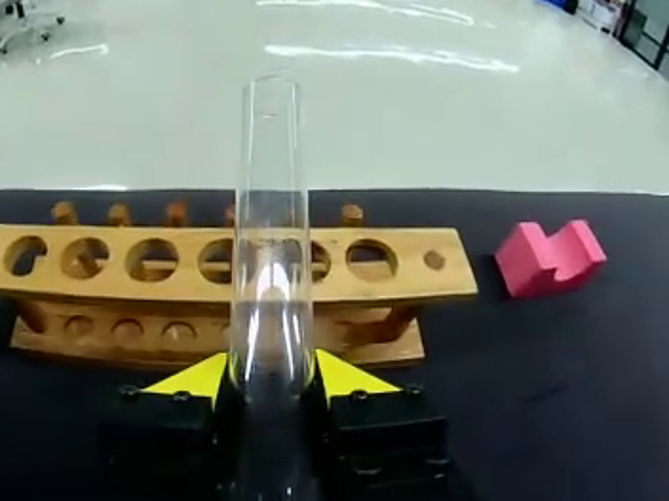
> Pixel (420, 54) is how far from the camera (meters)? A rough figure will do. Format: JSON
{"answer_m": 2.43}
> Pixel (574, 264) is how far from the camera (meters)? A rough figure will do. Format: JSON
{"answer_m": 0.27}
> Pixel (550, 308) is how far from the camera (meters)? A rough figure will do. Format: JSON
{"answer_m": 0.27}
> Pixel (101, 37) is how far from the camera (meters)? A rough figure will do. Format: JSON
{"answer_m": 1.97}
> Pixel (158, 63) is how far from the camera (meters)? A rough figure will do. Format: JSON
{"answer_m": 1.85}
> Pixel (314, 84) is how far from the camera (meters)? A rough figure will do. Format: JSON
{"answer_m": 1.94}
